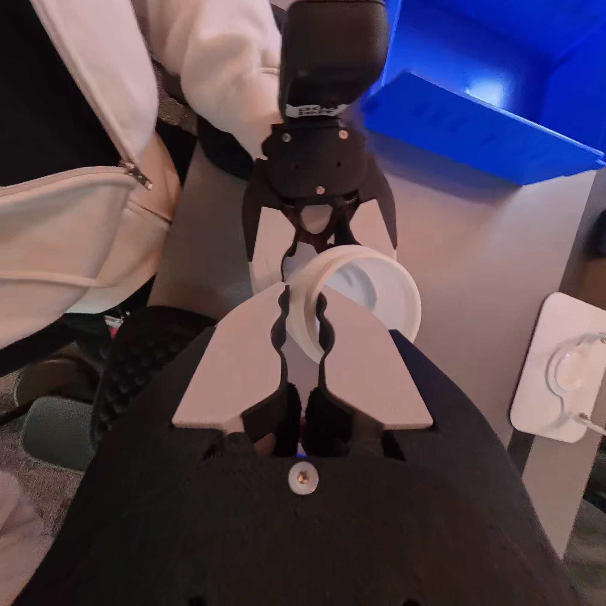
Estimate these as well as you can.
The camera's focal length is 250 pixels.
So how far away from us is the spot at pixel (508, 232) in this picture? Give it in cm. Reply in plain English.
From where the picture was taken, the spot at pixel (508, 232) is about 37.9 centimeters away.
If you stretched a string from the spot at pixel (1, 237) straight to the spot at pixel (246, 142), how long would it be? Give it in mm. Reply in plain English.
The segment joining the spot at pixel (1, 237) and the spot at pixel (246, 142) has a length of 194 millimeters.
